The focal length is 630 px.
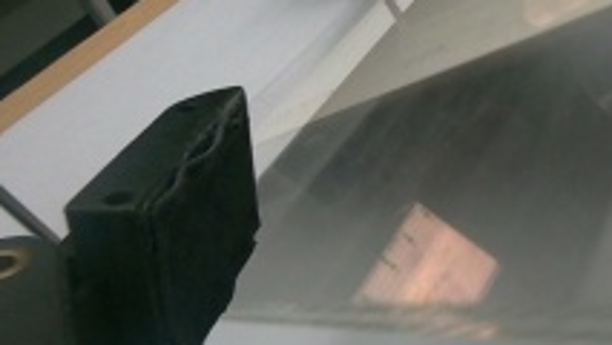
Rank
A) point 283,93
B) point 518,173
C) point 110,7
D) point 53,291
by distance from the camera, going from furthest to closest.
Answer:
point 110,7, point 283,93, point 518,173, point 53,291

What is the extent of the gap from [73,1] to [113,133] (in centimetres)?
167.1

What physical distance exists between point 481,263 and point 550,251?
0.073 ft

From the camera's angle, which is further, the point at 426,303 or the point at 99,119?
the point at 99,119

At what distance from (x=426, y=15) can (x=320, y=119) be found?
90mm

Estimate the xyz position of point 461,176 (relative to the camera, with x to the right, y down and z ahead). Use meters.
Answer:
(0.058, 0.002, 0.227)

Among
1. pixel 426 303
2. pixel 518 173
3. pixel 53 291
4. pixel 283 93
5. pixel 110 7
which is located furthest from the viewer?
pixel 110 7

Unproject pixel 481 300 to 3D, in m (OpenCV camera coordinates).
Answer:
(0.053, 0.039, 0.185)

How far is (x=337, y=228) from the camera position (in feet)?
0.77

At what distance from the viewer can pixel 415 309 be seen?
0.634 feet

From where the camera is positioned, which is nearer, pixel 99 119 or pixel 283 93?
pixel 283 93

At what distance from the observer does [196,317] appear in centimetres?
9.1

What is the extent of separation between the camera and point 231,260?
0.10 m

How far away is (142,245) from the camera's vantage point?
0.257 ft

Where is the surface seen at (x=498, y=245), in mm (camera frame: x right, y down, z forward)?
(63, 24, 197)

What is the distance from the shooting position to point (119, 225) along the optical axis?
7.8cm

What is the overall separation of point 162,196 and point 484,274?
13.6cm

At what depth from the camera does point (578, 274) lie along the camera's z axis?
17.7cm

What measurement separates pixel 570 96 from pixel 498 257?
0.278ft

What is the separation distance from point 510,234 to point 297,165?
0.10 meters

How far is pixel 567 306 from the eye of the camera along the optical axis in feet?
0.56

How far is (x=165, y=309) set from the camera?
0.08 m

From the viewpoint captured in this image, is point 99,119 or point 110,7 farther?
point 110,7
